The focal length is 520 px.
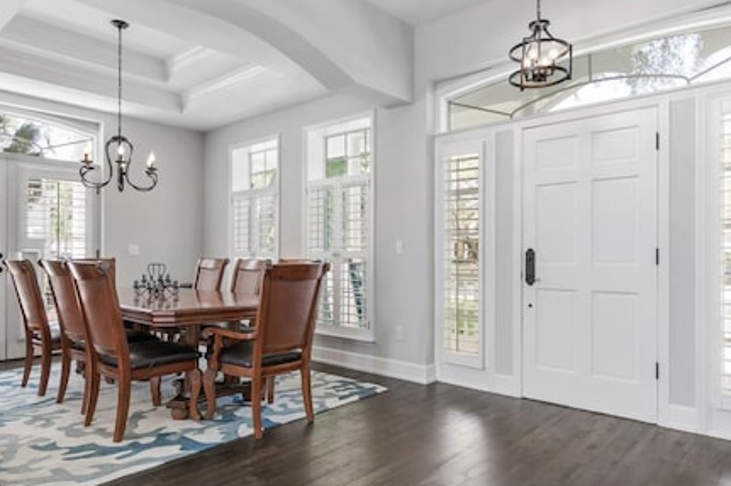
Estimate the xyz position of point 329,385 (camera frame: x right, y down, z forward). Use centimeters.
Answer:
(-30, 121, 441)

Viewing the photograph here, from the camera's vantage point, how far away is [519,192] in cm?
410

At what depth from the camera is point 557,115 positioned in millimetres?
3899

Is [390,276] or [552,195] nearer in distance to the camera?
[552,195]

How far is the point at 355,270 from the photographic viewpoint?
5280 mm

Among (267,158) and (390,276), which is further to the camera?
(267,158)

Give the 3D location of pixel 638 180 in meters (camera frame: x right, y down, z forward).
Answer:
(1.83, -0.42, 3.50)

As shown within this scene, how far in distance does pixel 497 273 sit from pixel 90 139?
4978 millimetres

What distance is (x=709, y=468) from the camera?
2.70 m

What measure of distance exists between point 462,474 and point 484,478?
11cm

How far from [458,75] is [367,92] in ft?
2.62

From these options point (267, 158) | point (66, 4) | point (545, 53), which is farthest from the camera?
point (267, 158)

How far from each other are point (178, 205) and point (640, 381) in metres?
5.73

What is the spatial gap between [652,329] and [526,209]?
1.23 meters

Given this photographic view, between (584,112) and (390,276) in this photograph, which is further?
(390,276)

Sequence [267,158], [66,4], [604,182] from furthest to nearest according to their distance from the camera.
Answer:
[267,158] → [66,4] → [604,182]

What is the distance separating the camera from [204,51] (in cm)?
535

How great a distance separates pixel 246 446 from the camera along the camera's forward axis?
3.01 m

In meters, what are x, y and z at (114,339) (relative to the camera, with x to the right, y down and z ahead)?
(-1.50, 0.58, 3.12)

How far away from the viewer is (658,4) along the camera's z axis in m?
3.39

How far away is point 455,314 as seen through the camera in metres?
4.51

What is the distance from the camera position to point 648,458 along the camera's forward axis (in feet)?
9.31

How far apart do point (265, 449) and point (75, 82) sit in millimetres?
4373
